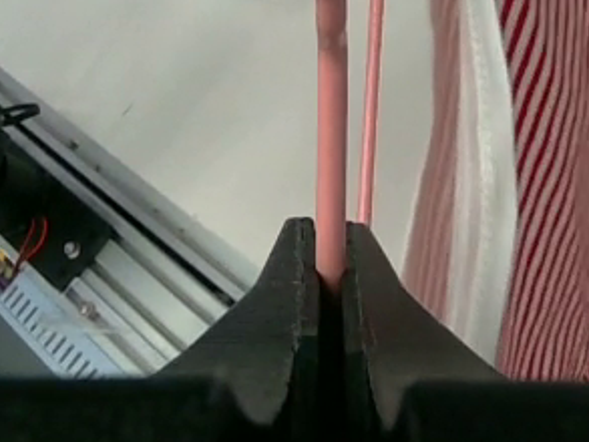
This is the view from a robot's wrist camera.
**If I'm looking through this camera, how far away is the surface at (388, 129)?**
24.9 inches.

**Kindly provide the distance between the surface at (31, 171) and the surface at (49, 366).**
6.7 inches.

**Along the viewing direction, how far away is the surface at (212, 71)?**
28.3 inches.

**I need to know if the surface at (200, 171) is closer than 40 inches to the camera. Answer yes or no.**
Yes.

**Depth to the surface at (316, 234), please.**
5.0 inches.

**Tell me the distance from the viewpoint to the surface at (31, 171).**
28.0 inches.

